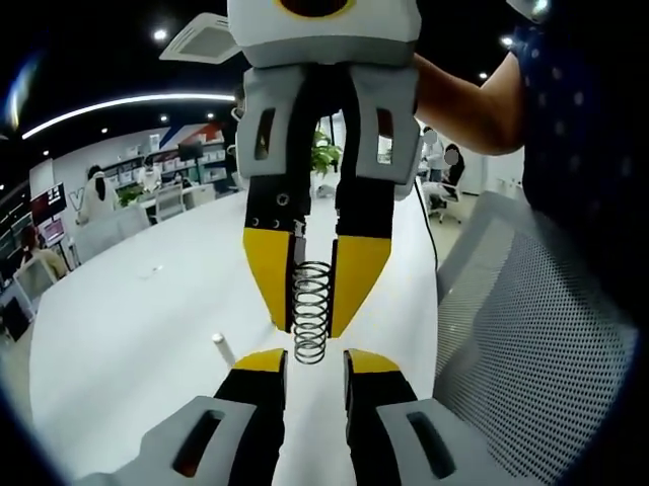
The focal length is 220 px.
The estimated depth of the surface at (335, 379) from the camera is 18.7 cm.
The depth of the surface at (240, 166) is 8.1 cm.
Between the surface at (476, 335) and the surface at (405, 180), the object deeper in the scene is the surface at (476, 335).
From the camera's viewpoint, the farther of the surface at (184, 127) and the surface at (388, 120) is the surface at (184, 127).
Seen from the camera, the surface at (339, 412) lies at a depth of 15.2 cm.
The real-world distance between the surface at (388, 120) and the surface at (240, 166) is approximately 6.5 cm.
